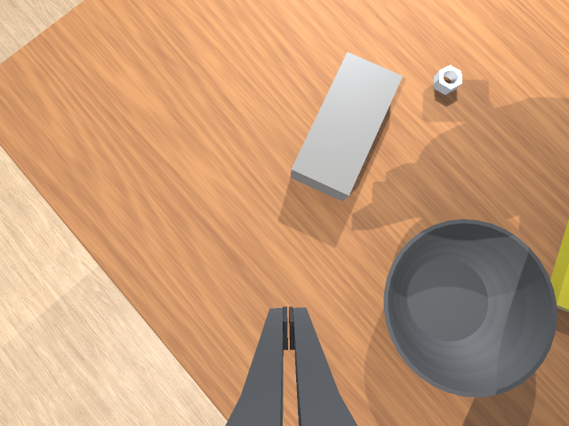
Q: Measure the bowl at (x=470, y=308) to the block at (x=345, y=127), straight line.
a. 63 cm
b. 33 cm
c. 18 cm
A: c.
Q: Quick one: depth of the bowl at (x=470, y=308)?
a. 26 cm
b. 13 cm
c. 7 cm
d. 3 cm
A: a.
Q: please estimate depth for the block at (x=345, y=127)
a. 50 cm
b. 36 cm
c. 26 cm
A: c.
